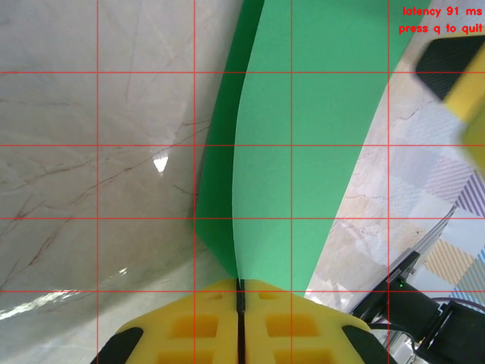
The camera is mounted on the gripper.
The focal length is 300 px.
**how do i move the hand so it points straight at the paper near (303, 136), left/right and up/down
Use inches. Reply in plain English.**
0.9 inches to the right and 1.6 inches up should do it.

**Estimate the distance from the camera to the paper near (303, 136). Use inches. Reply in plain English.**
The camera is 4.2 inches from the paper near (303, 136).

